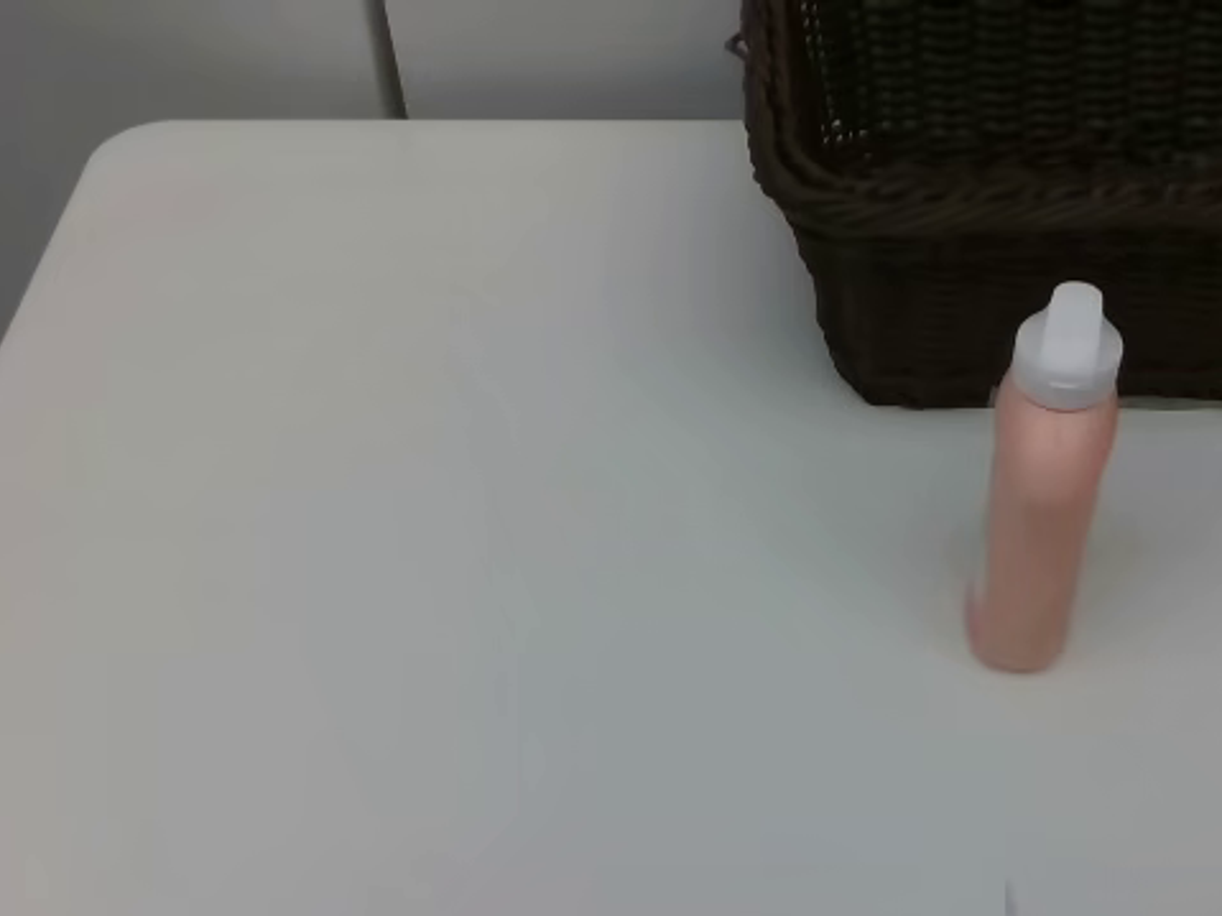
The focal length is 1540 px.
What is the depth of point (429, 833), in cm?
42.9
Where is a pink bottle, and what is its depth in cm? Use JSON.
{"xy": [1057, 394], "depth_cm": 39.2}
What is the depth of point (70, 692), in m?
0.460
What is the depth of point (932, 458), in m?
0.529
